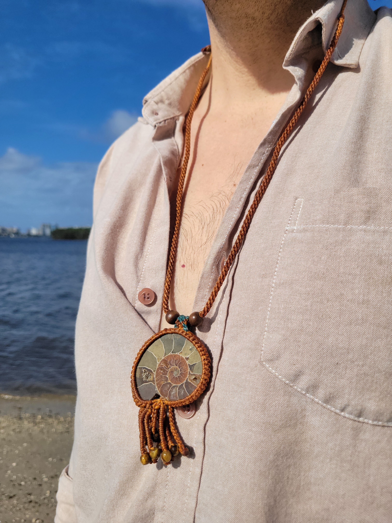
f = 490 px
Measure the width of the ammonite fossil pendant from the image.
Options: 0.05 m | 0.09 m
0.05 m

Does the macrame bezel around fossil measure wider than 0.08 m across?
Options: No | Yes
No

